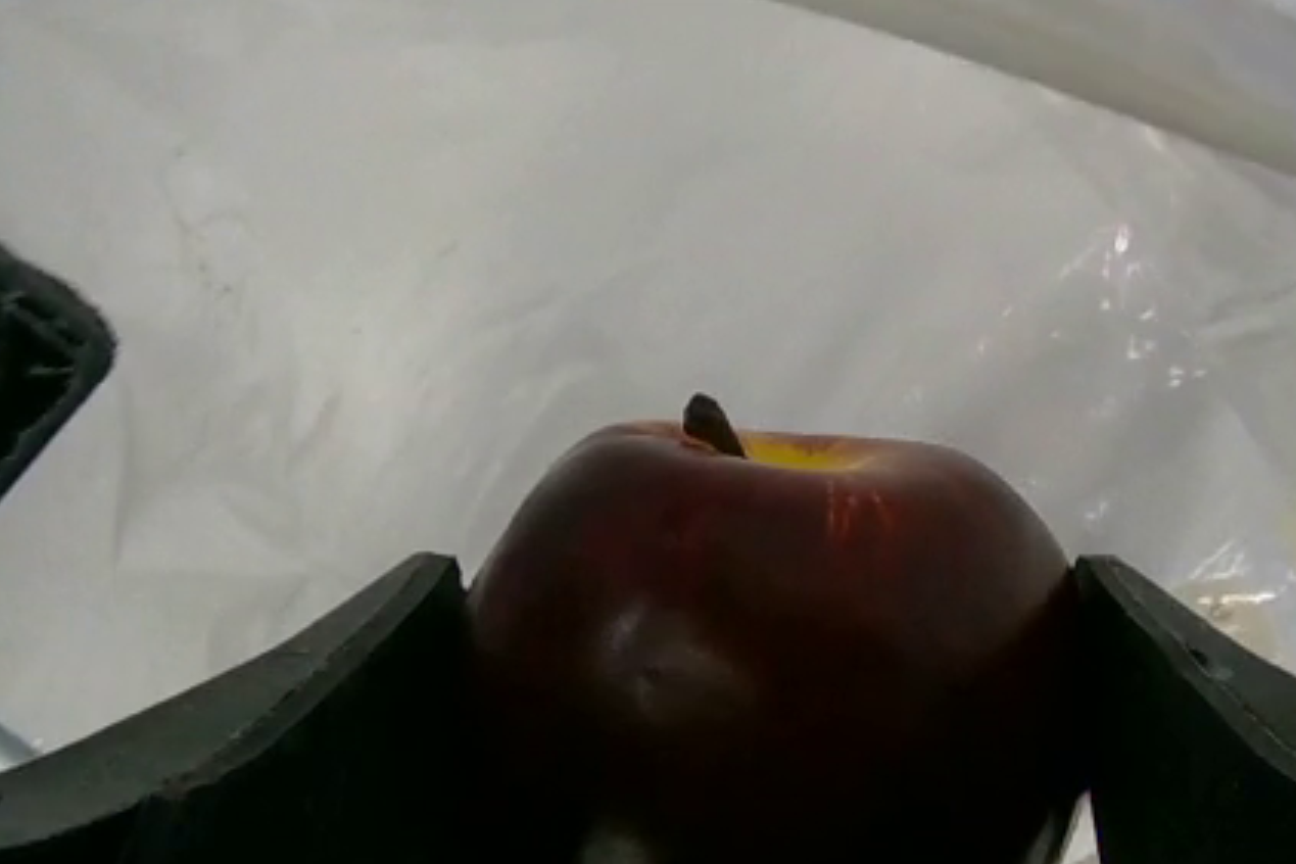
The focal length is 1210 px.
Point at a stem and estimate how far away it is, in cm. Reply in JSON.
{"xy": [703, 421], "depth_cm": 13.6}
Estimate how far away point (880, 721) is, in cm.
10.9
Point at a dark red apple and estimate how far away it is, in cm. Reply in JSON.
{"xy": [764, 773], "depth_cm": 10.6}
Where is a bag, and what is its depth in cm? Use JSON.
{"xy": [445, 148], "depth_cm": 34.1}
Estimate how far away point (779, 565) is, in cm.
11.2
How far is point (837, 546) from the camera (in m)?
0.115
